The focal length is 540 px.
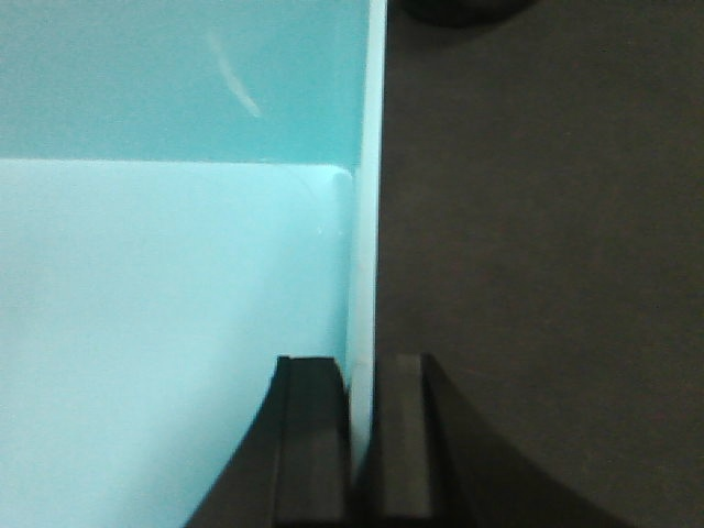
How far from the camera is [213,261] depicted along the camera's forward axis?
225 mm

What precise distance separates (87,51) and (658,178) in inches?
20.93

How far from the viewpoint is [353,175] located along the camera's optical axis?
24.7 centimetres

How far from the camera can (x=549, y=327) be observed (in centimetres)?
46.4

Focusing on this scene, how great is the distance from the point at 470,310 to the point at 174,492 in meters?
0.327

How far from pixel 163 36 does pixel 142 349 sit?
119mm

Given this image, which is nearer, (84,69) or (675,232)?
(84,69)

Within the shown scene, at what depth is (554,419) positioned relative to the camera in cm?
41.7

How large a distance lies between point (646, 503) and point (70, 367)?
1.221 ft

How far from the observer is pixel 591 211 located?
537mm

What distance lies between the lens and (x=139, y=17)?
198 mm

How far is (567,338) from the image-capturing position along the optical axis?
1.498ft

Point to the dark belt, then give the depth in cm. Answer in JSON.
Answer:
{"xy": [529, 275], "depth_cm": 49.8}

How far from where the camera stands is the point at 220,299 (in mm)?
221

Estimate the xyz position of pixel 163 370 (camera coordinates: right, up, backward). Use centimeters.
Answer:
(-7.5, -4.8, -21.4)

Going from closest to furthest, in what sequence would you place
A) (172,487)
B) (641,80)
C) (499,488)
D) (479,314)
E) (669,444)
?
(499,488) → (172,487) → (669,444) → (479,314) → (641,80)

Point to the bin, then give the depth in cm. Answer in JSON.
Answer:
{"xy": [165, 275], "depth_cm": 22.2}

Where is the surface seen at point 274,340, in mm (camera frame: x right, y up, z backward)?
(-32, -37, -216)

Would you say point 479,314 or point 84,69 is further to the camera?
point 479,314
